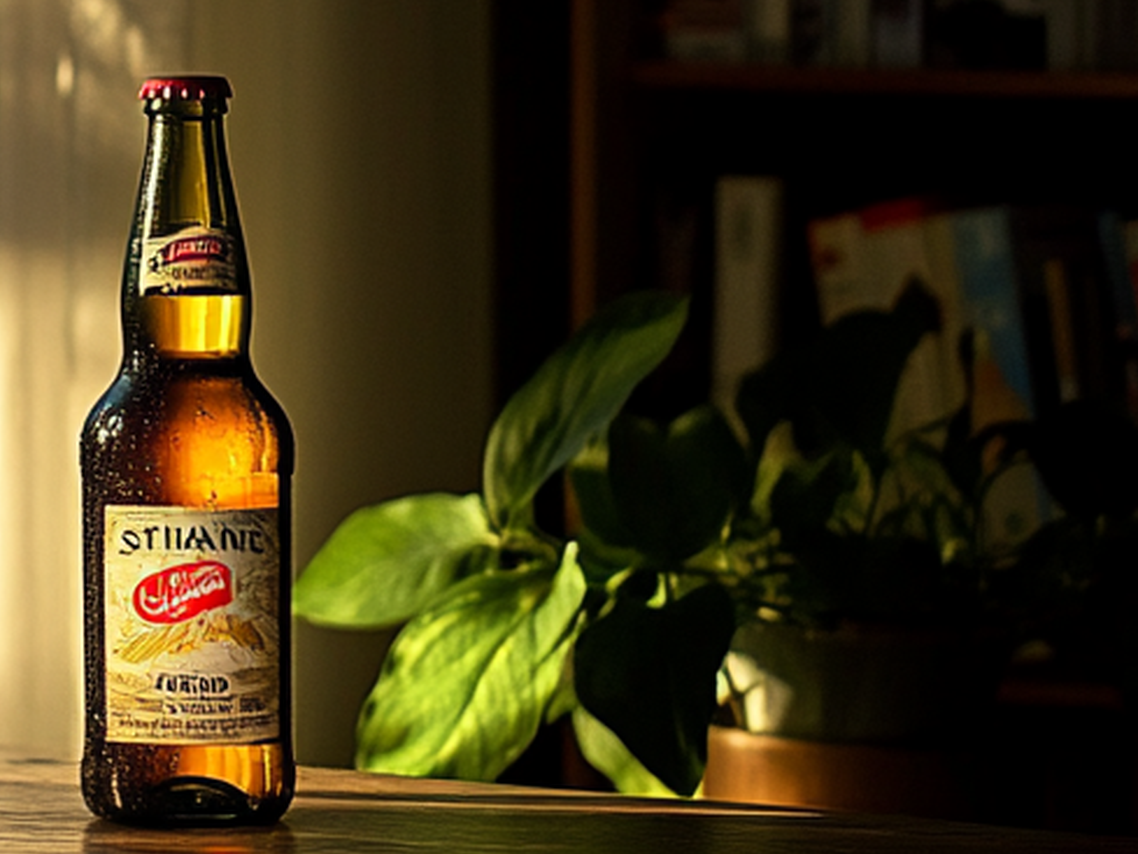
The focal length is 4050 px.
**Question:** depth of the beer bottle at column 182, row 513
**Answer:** Close to 1.19 m.

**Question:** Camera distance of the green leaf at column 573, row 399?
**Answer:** It's roughly 1.45 m from the lens.

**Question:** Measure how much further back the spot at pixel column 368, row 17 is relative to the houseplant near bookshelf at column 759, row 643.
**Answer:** My estimate is 0.28 m.

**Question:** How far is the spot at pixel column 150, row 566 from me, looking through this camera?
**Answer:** Maybe 1.19 m.

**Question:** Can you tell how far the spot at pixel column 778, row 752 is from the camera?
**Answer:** 1.52 m, roughly.

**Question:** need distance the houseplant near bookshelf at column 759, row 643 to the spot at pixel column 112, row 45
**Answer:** 0.35 m

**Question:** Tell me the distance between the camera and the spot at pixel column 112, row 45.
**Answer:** I'd estimate 1.62 m.

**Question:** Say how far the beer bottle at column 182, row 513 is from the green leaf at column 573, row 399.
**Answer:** Best guess: 0.30 m.

